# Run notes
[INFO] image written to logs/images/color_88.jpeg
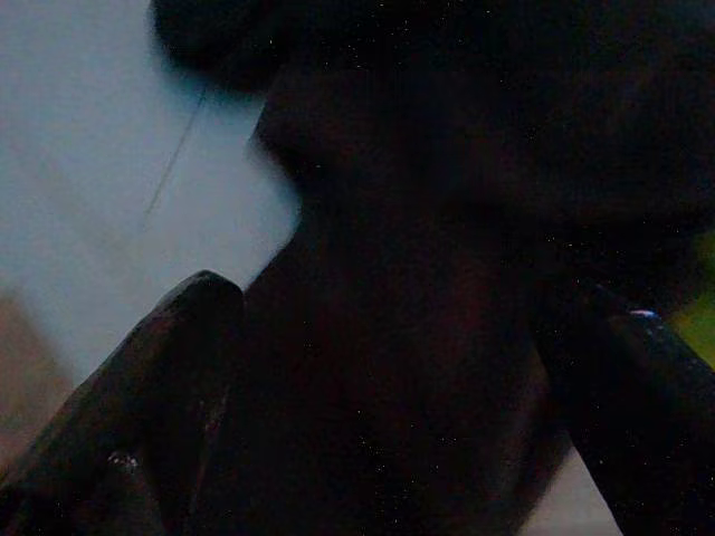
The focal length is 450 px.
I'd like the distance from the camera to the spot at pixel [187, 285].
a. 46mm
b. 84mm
b. 84mm

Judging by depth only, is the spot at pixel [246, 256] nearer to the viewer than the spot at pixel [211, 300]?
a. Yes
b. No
b. No

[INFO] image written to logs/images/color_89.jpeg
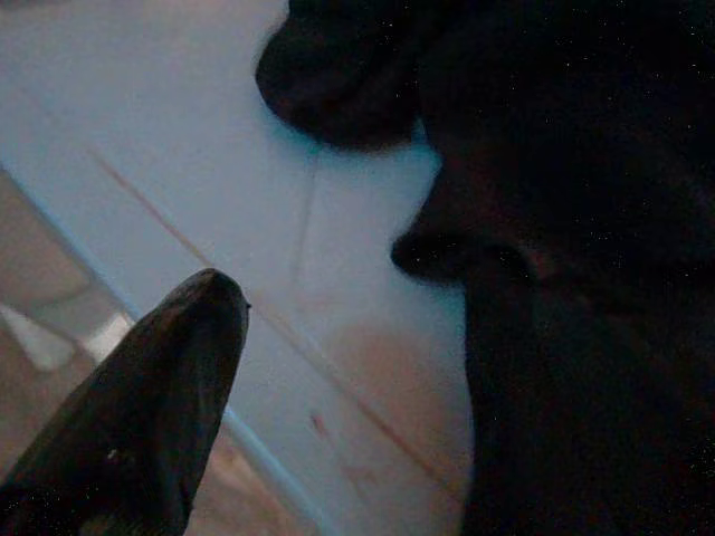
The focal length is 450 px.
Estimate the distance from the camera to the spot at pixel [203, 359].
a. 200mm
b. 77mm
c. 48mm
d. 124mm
b. 77mm

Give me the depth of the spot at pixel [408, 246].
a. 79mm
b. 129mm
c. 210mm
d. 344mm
b. 129mm

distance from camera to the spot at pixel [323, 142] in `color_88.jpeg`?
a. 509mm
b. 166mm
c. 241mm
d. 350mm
b. 166mm

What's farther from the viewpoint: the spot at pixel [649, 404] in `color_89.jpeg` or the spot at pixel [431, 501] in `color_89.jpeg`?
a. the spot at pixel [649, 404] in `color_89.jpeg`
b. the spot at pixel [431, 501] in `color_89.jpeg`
b. the spot at pixel [431, 501] in `color_89.jpeg`

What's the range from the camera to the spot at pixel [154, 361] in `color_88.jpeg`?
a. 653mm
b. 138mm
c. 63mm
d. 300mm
c. 63mm

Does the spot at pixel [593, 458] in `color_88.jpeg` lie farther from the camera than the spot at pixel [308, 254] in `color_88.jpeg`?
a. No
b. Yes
a. No

